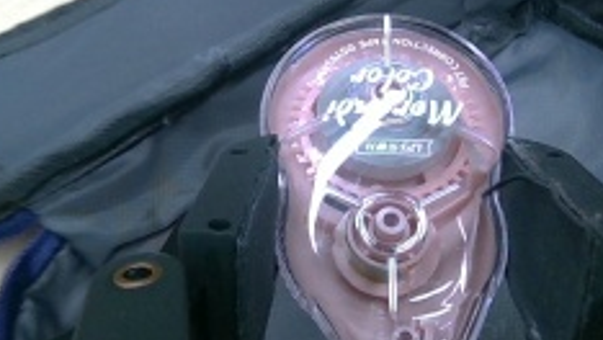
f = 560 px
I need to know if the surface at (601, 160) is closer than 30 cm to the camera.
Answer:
Yes.
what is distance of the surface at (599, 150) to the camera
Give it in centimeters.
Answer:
16.9 cm.
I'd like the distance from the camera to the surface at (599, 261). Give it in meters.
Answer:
0.068 m.
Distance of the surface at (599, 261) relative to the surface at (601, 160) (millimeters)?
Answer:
114 mm.
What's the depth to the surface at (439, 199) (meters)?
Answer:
0.094 m.
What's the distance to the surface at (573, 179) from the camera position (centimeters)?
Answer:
8.2 cm.
